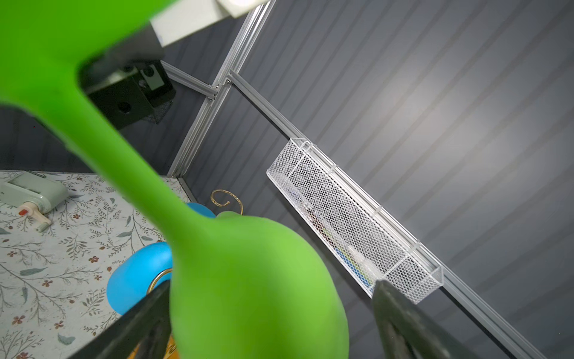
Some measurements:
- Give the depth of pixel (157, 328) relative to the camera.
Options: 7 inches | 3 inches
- 3 inches
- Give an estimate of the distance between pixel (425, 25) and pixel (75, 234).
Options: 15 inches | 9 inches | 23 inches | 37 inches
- 37 inches
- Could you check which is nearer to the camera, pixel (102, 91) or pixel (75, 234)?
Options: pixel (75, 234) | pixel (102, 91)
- pixel (102, 91)
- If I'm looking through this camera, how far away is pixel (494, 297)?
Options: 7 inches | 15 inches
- 15 inches
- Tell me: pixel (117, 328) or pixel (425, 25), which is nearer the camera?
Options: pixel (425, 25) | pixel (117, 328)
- pixel (117, 328)
